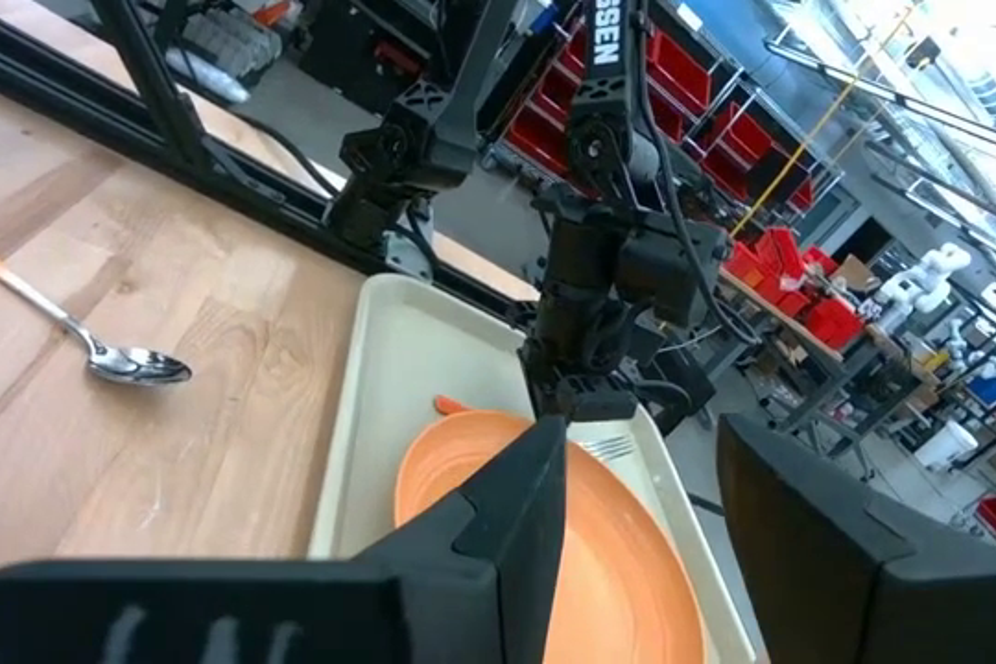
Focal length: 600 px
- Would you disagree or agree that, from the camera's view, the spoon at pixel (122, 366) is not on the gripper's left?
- Disagree.
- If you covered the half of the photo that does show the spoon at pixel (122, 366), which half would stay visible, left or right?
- Right.
